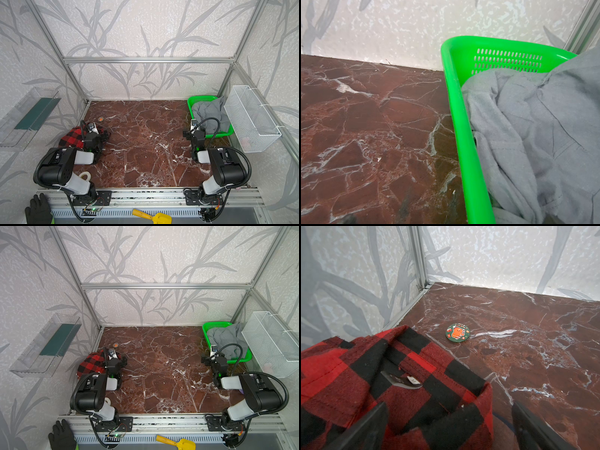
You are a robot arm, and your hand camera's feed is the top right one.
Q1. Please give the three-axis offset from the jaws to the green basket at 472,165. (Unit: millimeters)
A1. right: 19 mm / up: 2 mm / forward: 39 mm

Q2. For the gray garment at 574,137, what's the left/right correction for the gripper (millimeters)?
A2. right: 186 mm

